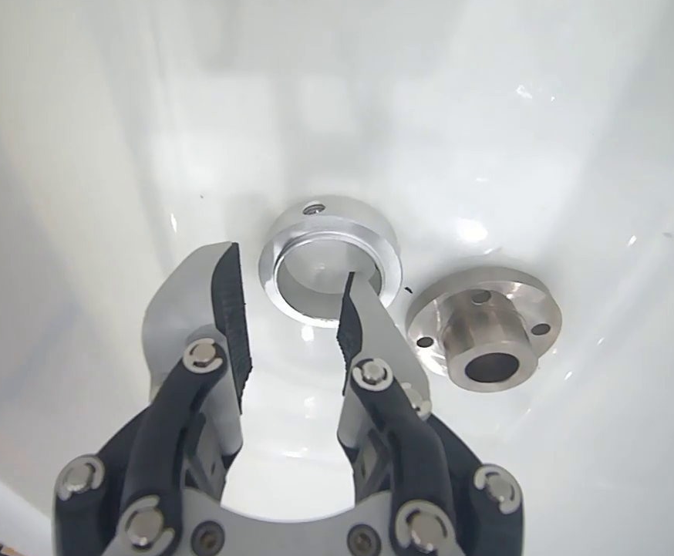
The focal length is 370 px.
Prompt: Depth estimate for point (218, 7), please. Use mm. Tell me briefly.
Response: Along the camera's viewing axis, point (218, 7) is 92 mm out.

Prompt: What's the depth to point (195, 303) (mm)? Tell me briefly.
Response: The z-distance from the camera to point (195, 303) is 96 mm.

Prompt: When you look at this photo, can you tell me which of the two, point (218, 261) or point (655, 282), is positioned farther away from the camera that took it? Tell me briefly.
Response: Out of point (218, 261) and point (655, 282), the one further from the camera is point (655, 282).

